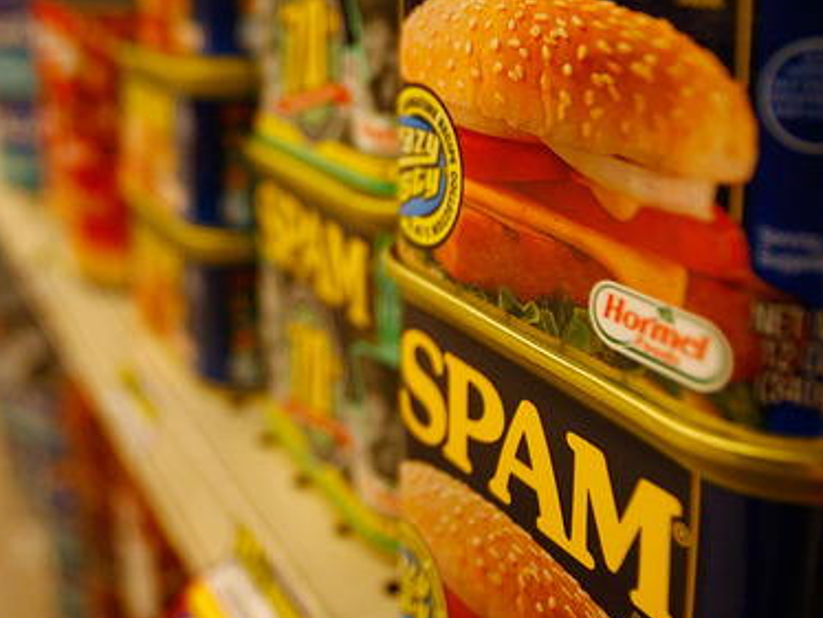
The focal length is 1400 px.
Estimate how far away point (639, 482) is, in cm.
19.1
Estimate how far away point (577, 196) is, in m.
0.195
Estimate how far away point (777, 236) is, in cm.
16.4
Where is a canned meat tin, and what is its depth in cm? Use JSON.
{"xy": [331, 333], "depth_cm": 30.6}
